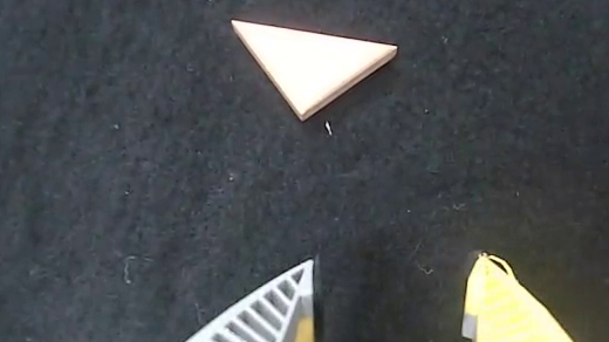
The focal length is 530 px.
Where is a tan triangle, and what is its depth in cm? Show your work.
Location: (313, 62)
Endpoints: (301, 119), (314, 33)
Apparent span = √((314 − 301)² + (119 − 33)²) = 87 px
Physical span ≈ 2.7 cm
Depth = focal length × physical span ÷ apparent span = 530 × 2.7 ÷ 87 = 16.4 cm
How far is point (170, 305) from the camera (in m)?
0.152
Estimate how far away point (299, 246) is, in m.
0.156
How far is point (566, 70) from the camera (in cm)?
16.6
